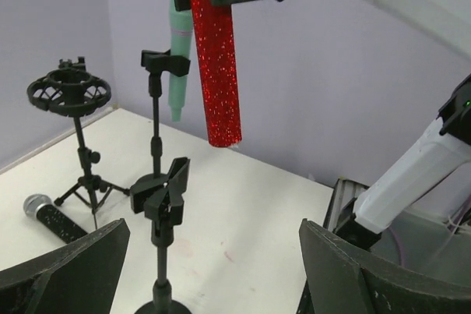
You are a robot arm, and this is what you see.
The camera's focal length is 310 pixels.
the stand seen at (69, 93) left or right of hand: left
gripper approach offset of the red mic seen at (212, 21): 21.9 centimeters
the mint-green microphone from gripper fingertips: 44.8 centimeters
TCP to the stand seen at (69, 93) along tool axis: 23.7 centimeters
left/right shift for the red mic: 0.6 centimeters to the left
